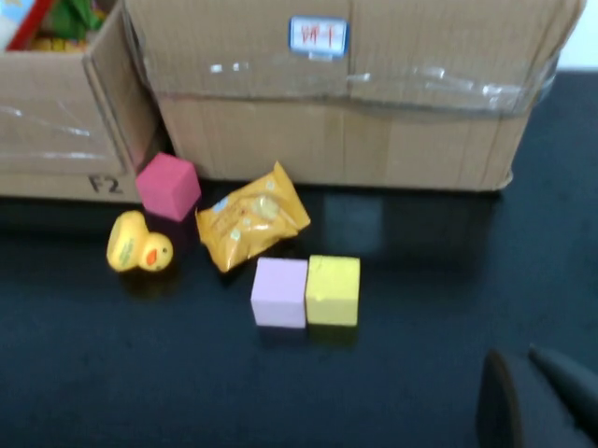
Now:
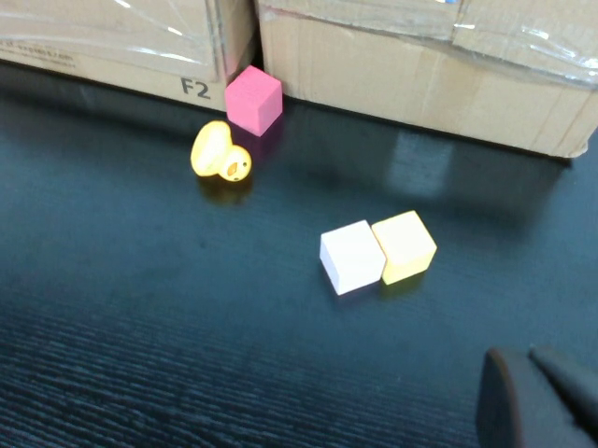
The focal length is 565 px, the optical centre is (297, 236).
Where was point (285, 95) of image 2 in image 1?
[201, 177]
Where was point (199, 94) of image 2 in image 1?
[110, 190]
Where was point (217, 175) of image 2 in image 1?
[137, 266]
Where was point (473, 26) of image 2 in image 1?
[366, 77]
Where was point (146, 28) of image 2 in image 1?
[42, 131]
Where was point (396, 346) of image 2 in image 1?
[356, 418]
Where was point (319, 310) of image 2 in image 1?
[265, 393]
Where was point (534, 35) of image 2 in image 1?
[427, 74]
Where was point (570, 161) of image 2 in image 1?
[499, 192]
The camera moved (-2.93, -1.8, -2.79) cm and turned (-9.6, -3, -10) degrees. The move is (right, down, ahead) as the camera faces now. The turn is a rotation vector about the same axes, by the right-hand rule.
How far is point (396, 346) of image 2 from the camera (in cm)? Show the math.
Match in image 1: (356, 418)
Lens distortion: small
Corrected for the turn = (356, 418) rotated by (9.6, 3, 10) degrees = (360, 329)
Parallax in x = 360 - 396 = -36 px
Pixels from centre = 360 - 297 = 63 px
Depth = (focal length * move right - pixels from centre * move ahead) / parallax = (565 * (-2.93) - 63 * (-2.79)) / (-36) = (-1655.45 - (-175.77)) / (-36) = -1479.68 / (-36) = 41.1 cm
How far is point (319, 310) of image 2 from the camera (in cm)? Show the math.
Match in image 1: (265, 393)
Lens distortion: small
Corrected for the turn = (265, 393) rotated by (9.6, 3, 10) degrees = (277, 290)
Parallax in x = 277 - 319 = -42 px
Pixels from centre = 277 - 297 = -20 px
Depth = (focal length * move right - pixels from centre * move ahead) / parallax = (565 * (-2.93) - (-20) * (-2.79)) / (-42) = (-1655.45 - 55.8) / (-42) = -1711.25 / (-42) = 40.7 cm
